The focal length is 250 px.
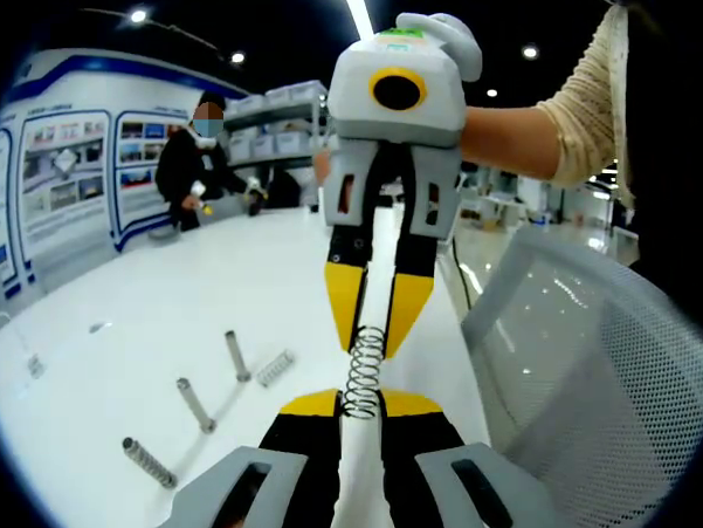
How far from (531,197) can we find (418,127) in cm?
613.6

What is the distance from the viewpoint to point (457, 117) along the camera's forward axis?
107 mm

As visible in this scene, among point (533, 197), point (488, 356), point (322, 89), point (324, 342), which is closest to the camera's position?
point (488, 356)

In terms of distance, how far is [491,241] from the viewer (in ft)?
12.932

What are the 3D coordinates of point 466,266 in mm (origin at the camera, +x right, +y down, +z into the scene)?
(1393, 21, 2801)

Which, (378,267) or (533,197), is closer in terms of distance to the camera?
(378,267)

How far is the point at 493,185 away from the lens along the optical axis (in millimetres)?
4742

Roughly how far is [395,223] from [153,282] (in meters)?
0.931

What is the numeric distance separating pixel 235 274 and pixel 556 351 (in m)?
0.564

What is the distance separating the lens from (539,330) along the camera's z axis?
189mm

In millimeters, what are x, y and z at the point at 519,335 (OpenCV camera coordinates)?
(180, 75, 213)

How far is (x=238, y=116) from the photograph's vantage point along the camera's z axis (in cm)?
224.5

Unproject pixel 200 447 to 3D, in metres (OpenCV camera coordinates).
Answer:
(-0.127, 0.151, 0.135)

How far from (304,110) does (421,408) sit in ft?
9.245

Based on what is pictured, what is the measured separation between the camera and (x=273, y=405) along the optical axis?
0.195 meters

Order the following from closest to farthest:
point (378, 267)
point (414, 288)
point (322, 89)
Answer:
point (414, 288), point (378, 267), point (322, 89)

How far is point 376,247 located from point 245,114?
8.355 ft

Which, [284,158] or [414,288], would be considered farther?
[284,158]

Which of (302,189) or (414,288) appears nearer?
(414,288)

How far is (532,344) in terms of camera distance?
0.620ft

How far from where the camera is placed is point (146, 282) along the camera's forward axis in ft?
1.504

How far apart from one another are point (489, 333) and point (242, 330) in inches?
12.67

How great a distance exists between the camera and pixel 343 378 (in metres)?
0.233
